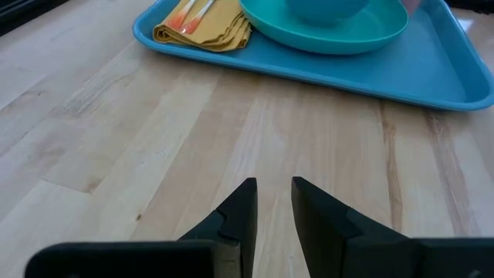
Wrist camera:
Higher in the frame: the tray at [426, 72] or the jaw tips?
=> the tray at [426, 72]
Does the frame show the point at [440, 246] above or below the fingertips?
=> below
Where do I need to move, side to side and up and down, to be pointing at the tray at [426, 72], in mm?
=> 224 to the right, then 31 up
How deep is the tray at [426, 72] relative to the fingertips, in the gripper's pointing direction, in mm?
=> 244
